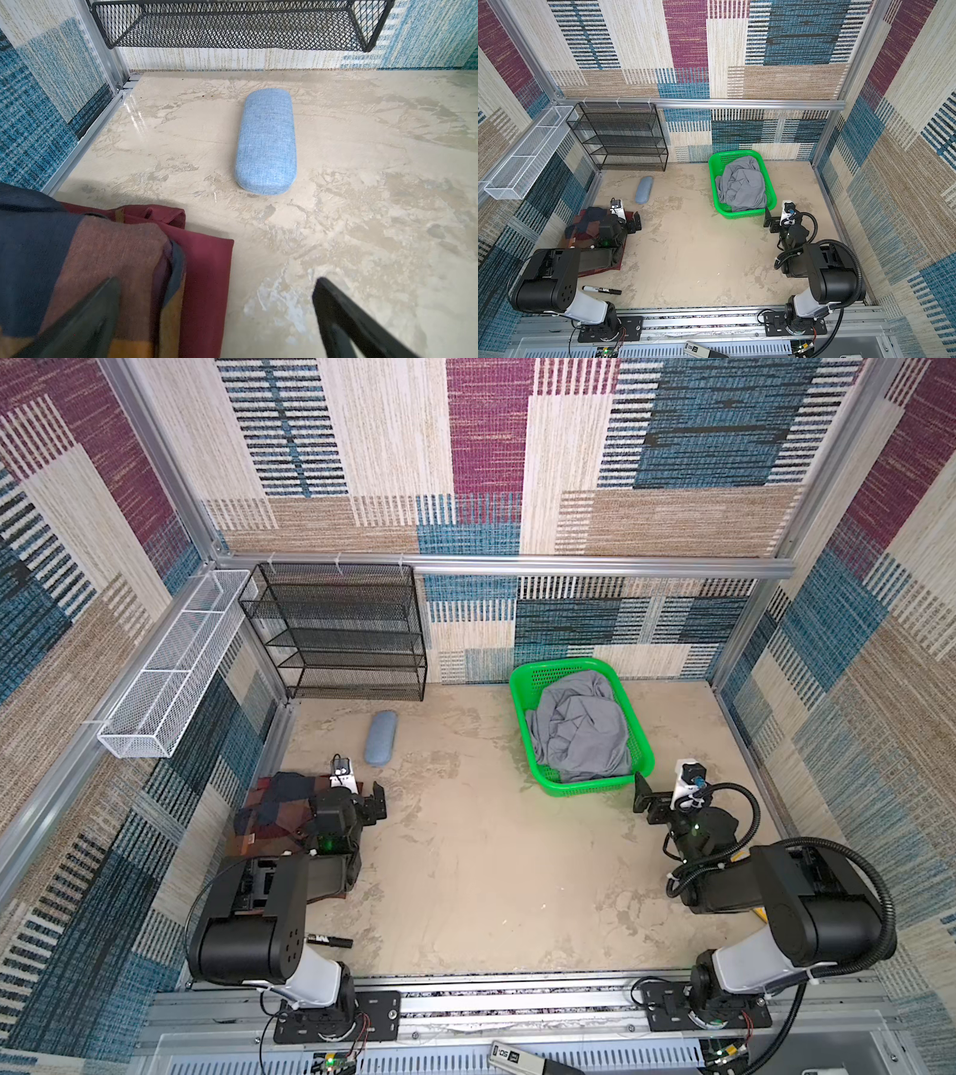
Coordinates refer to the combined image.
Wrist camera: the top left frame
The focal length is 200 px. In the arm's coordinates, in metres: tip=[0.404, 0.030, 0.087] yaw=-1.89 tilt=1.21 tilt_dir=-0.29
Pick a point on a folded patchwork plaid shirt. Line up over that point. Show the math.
Folded patchwork plaid shirt: at (63, 249)
Where the gripper would land: (218, 313)
Error right in the image ~ -0.076 m
Error up in the image ~ 0.018 m
Image right, in the arm's axes = (cos(yaw), sin(yaw)) = (cos(-1.89), sin(-1.89)) = (-0.314, -0.949)
Image up, in the arm's axes = (-sin(yaw), cos(yaw)) = (0.949, -0.314)
Move = error right * image right + error up * image up = -0.076 * (-0.314, -0.949) + 0.018 * (0.949, -0.314) = (0.041, 0.066) m
New position = tip + move = (0.404, 0.030) + (0.041, 0.066) = (0.445, 0.096) m
Distance to move = sqrt(0.041**2 + 0.066**2) = 0.078 m
Lined up before moving (within 0.02 m)? 0.078 >= 0.02, so no
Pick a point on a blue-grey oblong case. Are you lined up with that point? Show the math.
Blue-grey oblong case: at (266, 143)
Where the gripper would land: (218, 313)
Error right in the image ~ 0.053 m
Error up in the image ~ 0.133 m
Image right, in the arm's axes = (cos(yaw), sin(yaw)) = (cos(-1.89), sin(-1.89)) = (-0.314, -0.949)
Image up, in the arm's axes = (-sin(yaw), cos(yaw)) = (0.949, -0.314)
Move = error right * image right + error up * image up = 0.053 * (-0.314, -0.949) + 0.133 * (0.949, -0.314) = (0.110, -0.092) m
New position = tip + move = (0.404, 0.030) + (0.110, -0.092) = (0.514, -0.062) m
Distance to move = sqrt(0.110**2 + (-0.092)**2) = 0.143 m
Lined up (within 0.02 m)? 0.143 >= 0.02, so no
